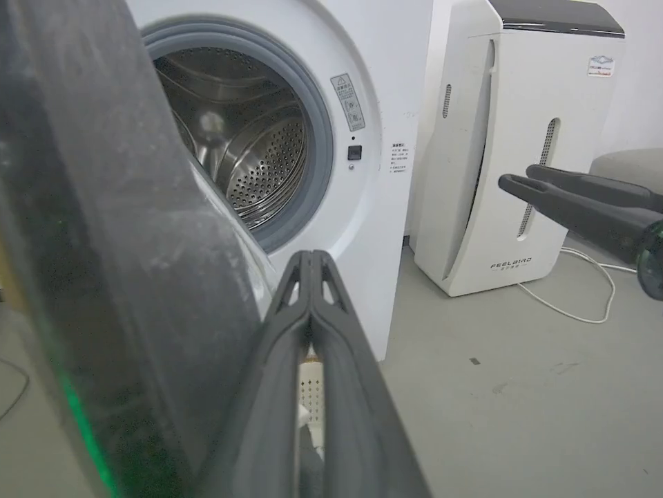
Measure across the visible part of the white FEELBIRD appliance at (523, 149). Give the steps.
Physical span ≈ 40.8 cm
Endpoints: (432, 131), (590, 163)
Span in the image = √((590 − 432)² + (163 − 131)²) = 161 px
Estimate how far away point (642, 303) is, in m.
0.944
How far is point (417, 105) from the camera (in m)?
0.498
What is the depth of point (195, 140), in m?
0.786
